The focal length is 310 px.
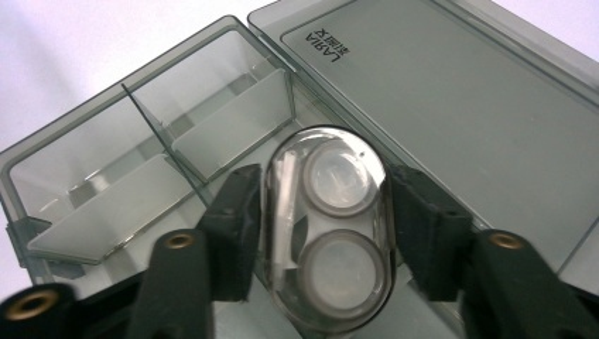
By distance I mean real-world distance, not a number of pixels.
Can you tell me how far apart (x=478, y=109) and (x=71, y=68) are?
0.845ft

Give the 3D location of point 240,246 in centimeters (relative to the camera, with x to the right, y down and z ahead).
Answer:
(-1.3, 1.7, 6.8)

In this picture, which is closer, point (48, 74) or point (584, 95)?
point (584, 95)

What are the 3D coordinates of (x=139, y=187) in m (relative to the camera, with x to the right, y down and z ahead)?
(-0.068, 0.008, 0.130)

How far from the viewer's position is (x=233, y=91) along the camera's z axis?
18.7 cm

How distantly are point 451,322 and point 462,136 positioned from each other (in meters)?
0.092

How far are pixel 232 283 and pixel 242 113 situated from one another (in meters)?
0.090

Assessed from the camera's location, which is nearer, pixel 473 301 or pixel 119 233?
pixel 473 301

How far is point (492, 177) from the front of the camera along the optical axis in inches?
5.98

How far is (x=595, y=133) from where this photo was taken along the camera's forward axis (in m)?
0.157

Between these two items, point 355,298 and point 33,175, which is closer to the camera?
point 355,298

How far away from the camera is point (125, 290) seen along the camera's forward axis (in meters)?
0.061

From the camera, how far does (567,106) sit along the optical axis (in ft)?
0.537

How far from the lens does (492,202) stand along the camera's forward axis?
147mm

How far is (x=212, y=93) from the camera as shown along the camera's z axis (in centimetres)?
18.6

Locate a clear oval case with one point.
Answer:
[325,228]

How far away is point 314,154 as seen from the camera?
0.281 feet

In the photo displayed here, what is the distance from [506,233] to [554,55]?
16.6 centimetres
